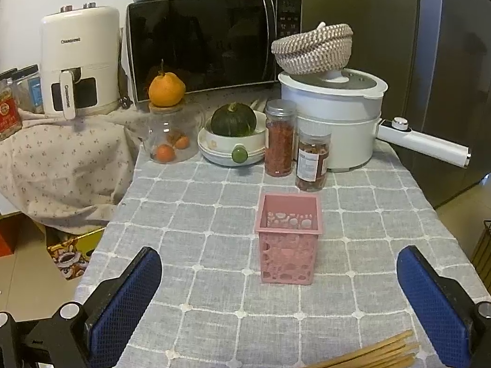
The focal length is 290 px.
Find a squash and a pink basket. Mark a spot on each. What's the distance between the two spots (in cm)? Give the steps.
Squash: pixel (235, 120), depth ≈ 60.4 cm
Pink basket: pixel (290, 219), depth ≈ 38.2 cm
Offset across the image ≈ 20.4 cm
Depth offset = 60.4 − 38.2 = 22.2 cm
Total distance = √(offset across the image² + depth offset²) = √(20.4² + 22.2²) = 30.1 cm
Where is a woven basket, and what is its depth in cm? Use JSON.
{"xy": [321, 50], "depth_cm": 52.5}
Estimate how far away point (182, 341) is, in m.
0.282
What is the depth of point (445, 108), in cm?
68.8
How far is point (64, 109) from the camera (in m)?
0.537
